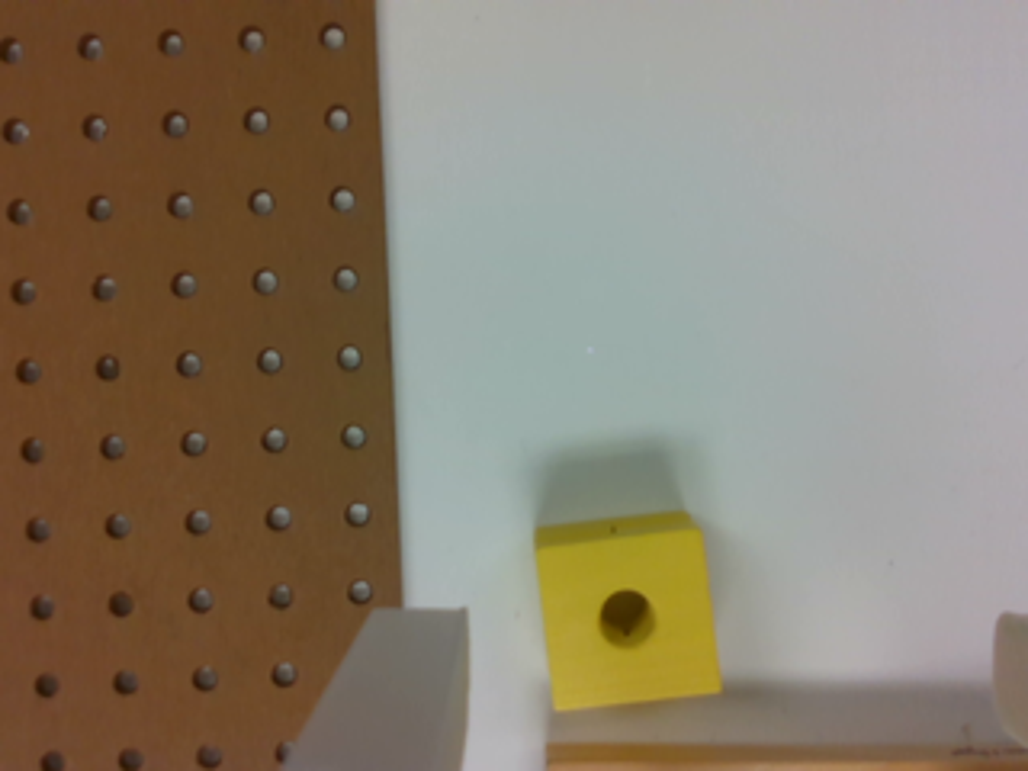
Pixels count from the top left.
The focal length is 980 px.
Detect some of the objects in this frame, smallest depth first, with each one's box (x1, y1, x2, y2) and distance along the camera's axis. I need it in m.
yellow cube: [536, 511, 723, 710], 0.312 m
brown pegboard: [0, 0, 402, 771], 0.316 m

